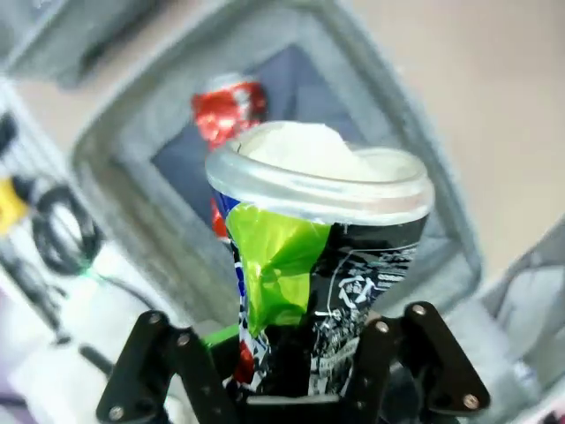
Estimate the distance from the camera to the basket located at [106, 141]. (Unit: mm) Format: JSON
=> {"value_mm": 233}
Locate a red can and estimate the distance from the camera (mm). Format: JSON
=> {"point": [228, 109], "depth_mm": 213}
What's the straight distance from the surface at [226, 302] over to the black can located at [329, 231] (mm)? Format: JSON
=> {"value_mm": 239}
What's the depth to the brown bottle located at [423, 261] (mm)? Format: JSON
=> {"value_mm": null}
